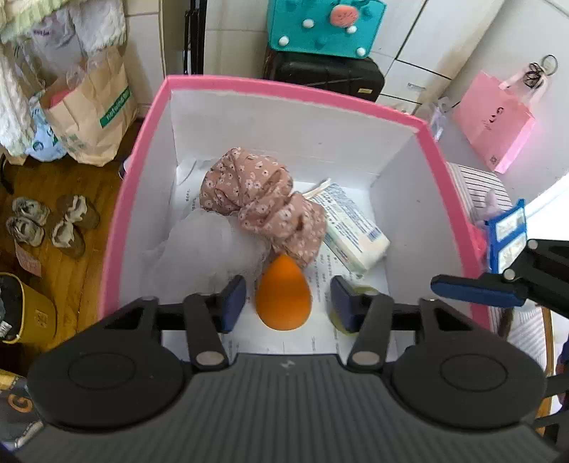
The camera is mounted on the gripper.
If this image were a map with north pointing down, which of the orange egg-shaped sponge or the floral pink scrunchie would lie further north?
the orange egg-shaped sponge
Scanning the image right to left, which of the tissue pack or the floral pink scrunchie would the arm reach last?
the floral pink scrunchie
